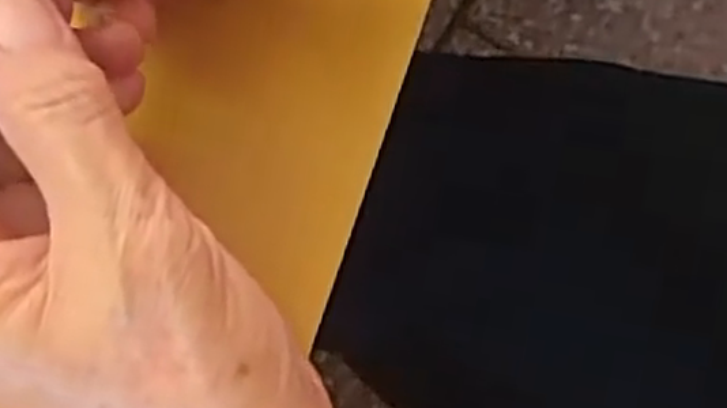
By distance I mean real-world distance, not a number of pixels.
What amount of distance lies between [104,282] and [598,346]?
0.279 meters

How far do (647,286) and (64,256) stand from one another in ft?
0.953

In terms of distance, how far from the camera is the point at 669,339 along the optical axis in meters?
0.416

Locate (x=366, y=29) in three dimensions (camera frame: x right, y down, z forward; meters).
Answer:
(0.000, -0.049, 0.293)

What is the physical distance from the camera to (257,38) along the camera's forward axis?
0.287 meters

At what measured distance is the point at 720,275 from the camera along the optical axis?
0.417 metres

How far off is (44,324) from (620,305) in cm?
28.8

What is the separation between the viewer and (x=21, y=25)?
19.9 cm

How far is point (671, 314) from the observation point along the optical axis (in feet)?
1.372

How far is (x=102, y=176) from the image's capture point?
0.189m

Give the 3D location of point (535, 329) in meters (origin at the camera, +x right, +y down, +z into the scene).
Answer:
(0.070, 0.052, 0.426)

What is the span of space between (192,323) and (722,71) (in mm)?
536

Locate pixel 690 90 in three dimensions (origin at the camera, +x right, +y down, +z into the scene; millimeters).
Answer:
(144, -50, 479)

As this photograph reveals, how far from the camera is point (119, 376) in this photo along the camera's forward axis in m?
0.186

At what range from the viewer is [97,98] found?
196mm

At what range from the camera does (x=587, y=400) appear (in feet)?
1.364

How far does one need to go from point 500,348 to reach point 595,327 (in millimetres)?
38

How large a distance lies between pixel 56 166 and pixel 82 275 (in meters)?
0.022
